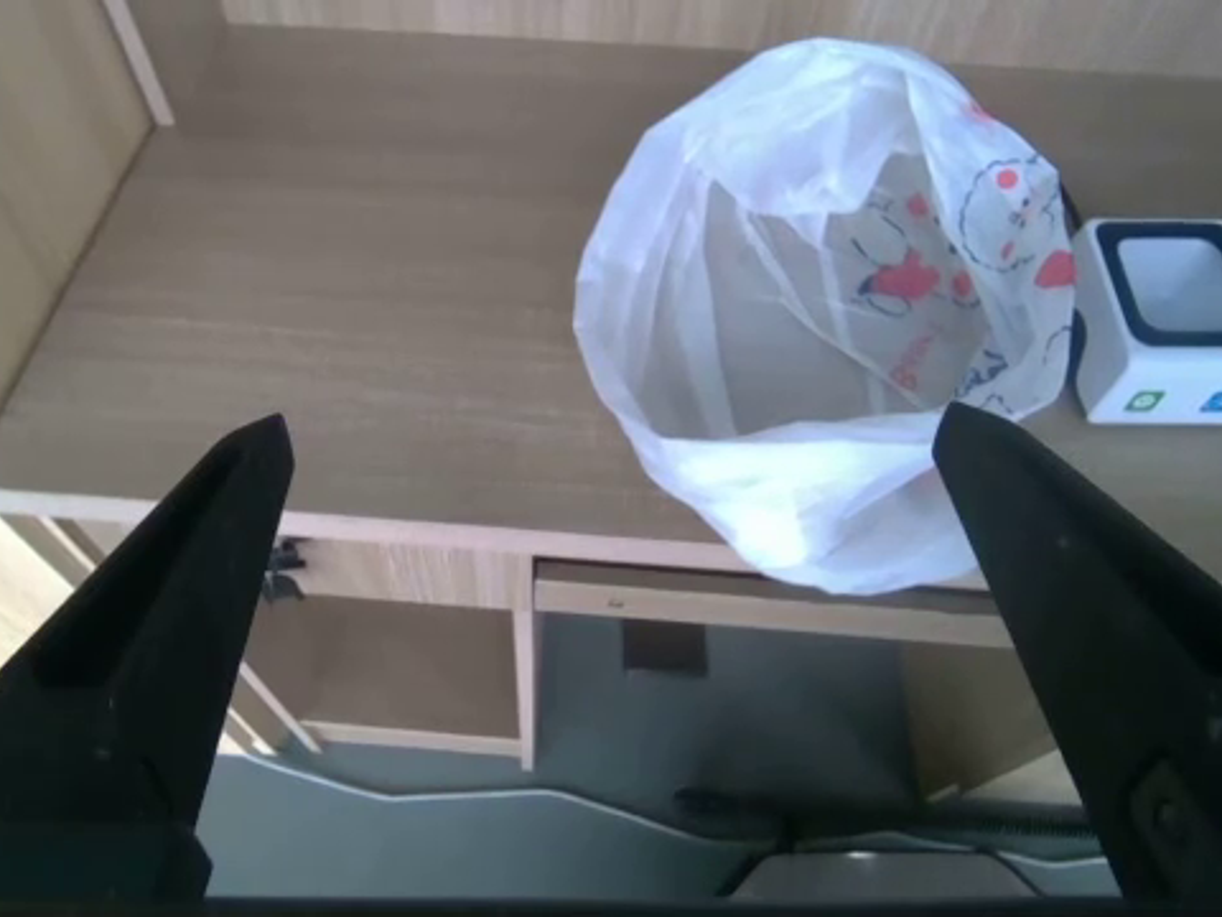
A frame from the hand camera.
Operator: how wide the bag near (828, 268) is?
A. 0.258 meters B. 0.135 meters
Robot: A
